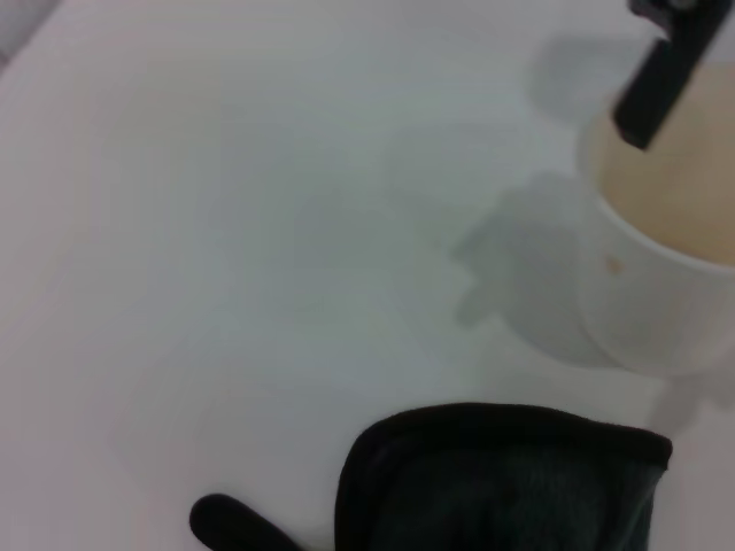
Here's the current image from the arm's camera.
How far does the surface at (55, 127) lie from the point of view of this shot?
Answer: 13.3 inches
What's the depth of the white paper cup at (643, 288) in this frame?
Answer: 7.5 inches
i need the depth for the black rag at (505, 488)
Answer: 8.2 inches
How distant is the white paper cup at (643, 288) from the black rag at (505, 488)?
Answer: 2.8 inches
